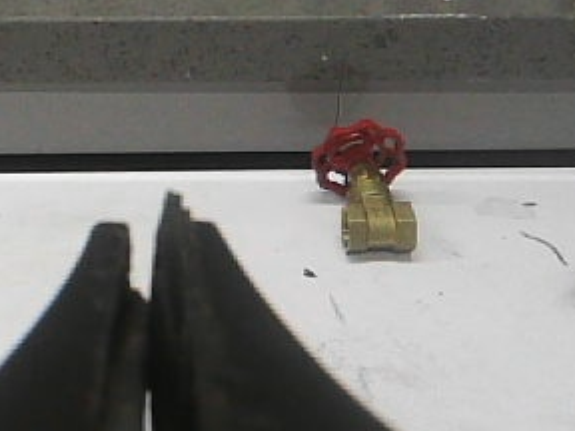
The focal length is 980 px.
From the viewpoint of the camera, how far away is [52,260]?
493 mm

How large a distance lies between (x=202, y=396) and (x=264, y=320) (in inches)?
0.62

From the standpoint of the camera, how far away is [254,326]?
3.75 inches

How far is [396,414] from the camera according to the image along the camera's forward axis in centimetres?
41.4

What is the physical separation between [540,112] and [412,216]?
146mm

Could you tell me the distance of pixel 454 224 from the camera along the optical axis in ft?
1.792

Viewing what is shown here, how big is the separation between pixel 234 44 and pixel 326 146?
0.261ft

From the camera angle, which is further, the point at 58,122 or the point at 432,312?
the point at 58,122

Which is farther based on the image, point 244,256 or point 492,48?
point 492,48

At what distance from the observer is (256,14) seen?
0.555 meters

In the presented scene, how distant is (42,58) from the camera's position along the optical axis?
0.550 metres

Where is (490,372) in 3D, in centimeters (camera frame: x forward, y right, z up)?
(44.1, 8.3, -6.3)

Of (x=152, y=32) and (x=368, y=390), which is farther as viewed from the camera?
(x=152, y=32)

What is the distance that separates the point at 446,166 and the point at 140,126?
0.622ft

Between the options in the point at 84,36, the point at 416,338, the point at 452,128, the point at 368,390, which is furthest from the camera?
the point at 452,128

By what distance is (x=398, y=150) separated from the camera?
1.778 feet

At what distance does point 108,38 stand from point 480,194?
9.01 inches

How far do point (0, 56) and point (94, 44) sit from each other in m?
0.055

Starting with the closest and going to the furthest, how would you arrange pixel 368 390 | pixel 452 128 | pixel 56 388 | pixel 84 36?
pixel 56 388 < pixel 368 390 < pixel 84 36 < pixel 452 128

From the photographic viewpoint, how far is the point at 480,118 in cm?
60.3

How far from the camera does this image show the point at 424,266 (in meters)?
0.509

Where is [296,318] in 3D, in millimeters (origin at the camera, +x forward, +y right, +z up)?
(465, 3, -46)

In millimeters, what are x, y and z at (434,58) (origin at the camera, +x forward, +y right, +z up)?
(575, 85, 91)
